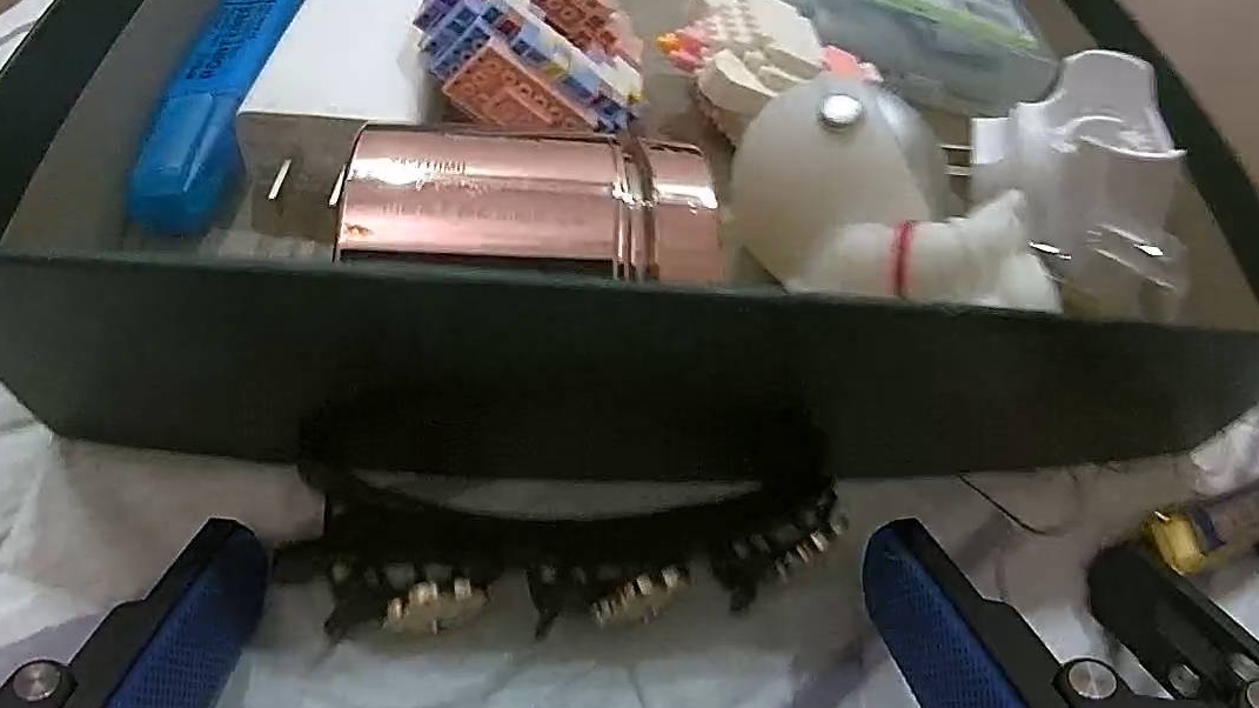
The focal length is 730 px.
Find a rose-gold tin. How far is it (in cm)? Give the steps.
Position in the image: (623, 208)
Endpoints: (340, 190), (716, 213)
Apparent span = sqrt((716 - 340)^2 + (213 - 190)^2) = 377 px
Real span: about 5.1 cm
Distance = focal length * real span / apparent span = 730 * 5.1 / 377 = 9.9 cm
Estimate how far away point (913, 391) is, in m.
0.093
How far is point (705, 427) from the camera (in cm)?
10.0
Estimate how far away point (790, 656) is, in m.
0.106
